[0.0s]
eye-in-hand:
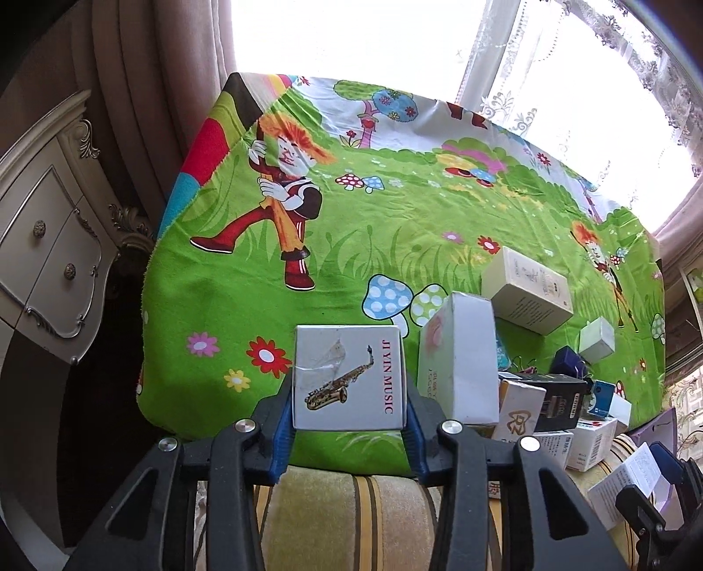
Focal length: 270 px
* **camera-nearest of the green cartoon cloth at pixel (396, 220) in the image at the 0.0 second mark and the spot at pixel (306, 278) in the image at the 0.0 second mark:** spot at pixel (306, 278) in the image at the 0.0 second mark
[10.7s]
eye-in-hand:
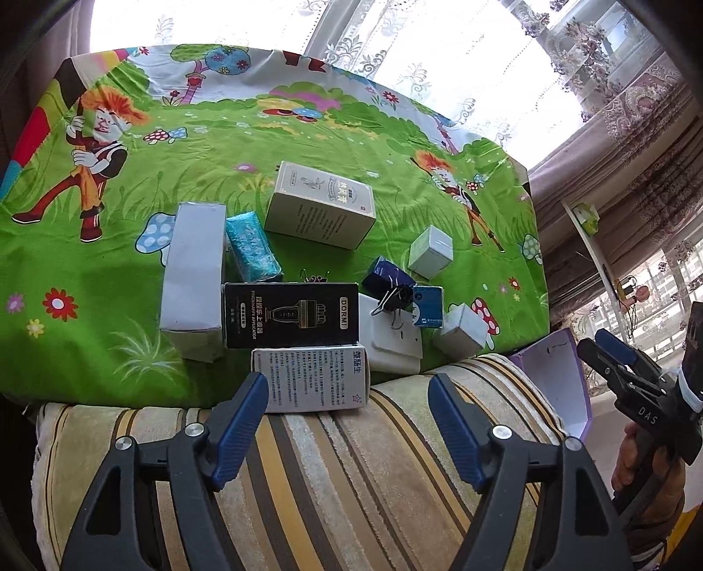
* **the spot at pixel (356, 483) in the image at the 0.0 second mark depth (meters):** 0.150
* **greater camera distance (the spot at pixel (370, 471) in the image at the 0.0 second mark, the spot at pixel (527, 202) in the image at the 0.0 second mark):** spot at pixel (527, 202) in the image at the 0.0 second mark
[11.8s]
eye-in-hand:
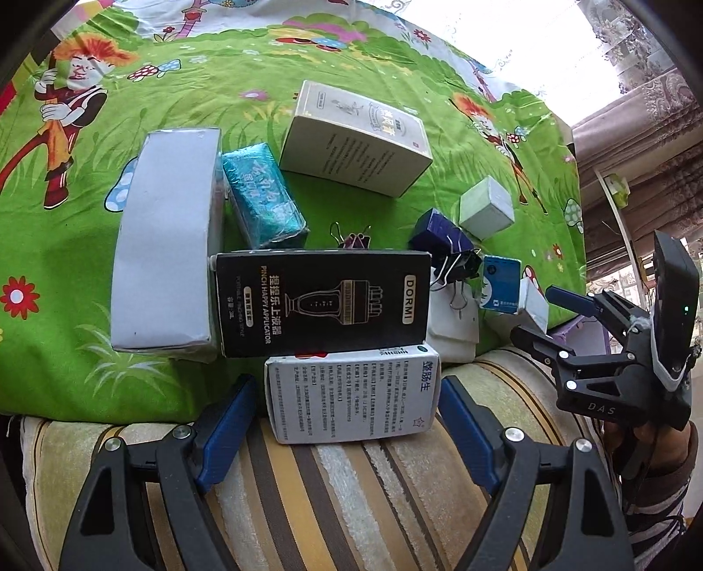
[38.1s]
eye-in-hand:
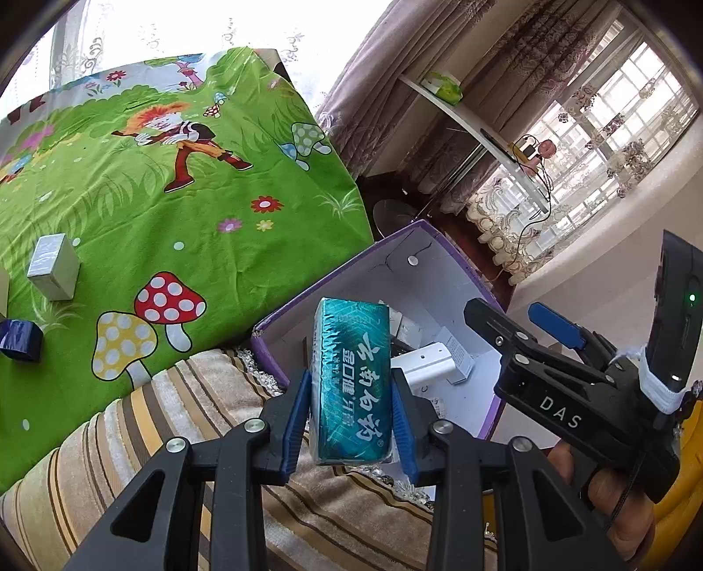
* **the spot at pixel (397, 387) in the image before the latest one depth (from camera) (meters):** 0.101
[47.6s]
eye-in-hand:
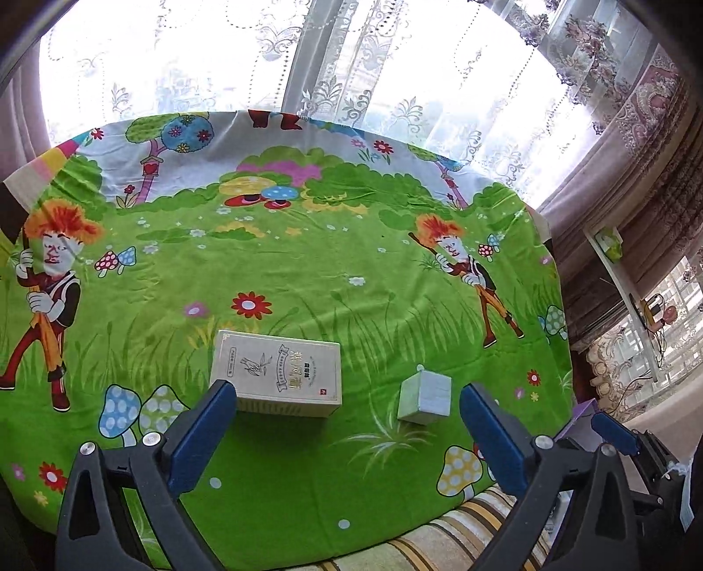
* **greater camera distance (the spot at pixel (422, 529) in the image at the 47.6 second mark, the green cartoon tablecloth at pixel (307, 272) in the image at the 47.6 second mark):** green cartoon tablecloth at pixel (307, 272) in the image at the 47.6 second mark
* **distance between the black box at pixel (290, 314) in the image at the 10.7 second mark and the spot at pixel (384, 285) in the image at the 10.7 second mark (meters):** 0.120
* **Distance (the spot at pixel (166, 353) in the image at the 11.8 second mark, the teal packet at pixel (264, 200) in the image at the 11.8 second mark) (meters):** 0.089
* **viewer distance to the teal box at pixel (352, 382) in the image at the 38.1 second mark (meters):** 0.102
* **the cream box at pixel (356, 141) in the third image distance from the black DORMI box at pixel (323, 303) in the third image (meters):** 0.112
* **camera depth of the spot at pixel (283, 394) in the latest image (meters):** 0.178
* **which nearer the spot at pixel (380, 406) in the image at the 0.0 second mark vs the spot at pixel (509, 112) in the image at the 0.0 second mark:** spot at pixel (380, 406) in the image at the 0.0 second mark
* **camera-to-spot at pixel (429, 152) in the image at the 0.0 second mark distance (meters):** 0.415
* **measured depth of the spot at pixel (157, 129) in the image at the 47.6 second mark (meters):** 0.313
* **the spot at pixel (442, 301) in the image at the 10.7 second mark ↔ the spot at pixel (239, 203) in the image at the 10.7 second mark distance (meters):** 0.214
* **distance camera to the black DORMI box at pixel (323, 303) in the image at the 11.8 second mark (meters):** 0.097
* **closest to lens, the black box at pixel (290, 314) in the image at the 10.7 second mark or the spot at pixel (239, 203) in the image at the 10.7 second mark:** black box at pixel (290, 314) in the image at the 10.7 second mark
